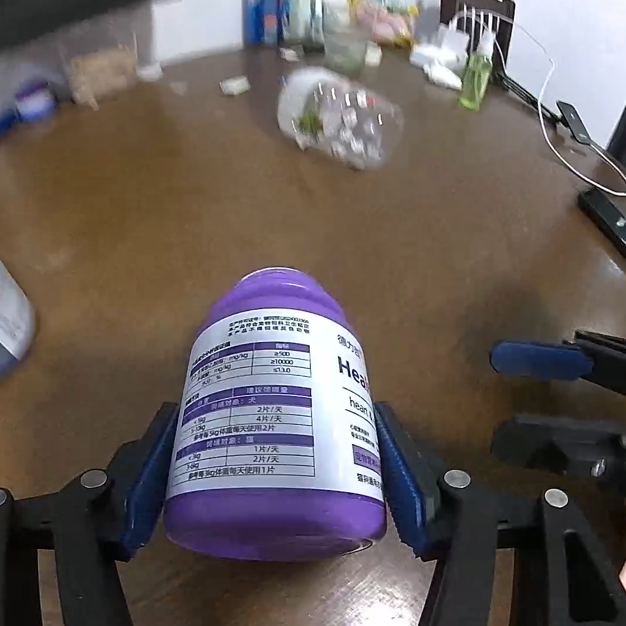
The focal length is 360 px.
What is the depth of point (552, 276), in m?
0.220
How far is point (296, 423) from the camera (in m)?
0.079
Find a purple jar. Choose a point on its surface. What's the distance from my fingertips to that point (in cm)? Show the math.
Where the fingertips would meet: at (273, 409), depth ≈ 13.1 cm
Purple jar: at (275, 472), depth ≈ 7.0 cm
Ahead = object depth - fingertip depth = 7.0 - 13.1 = -6.1 cm
Right of the fingertips ≈ 0.0 cm
Down from the fingertips ≈ -0.2 cm
Total distance = √(ahead² + right² + down²) = √((-6.1)² + 0.0² + (-0.2)²) = 6.1 cm
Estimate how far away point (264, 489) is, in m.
0.067
